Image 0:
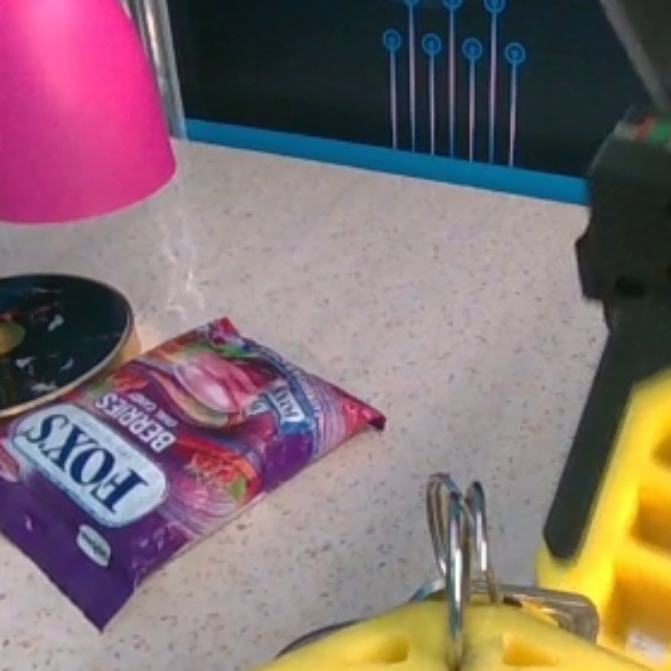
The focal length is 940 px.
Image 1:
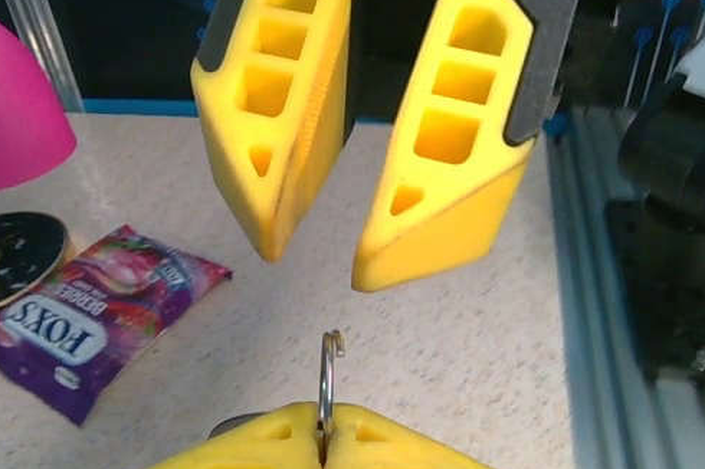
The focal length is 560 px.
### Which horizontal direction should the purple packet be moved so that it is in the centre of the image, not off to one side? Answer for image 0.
Right.

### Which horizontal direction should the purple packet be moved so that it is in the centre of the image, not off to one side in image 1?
Right.

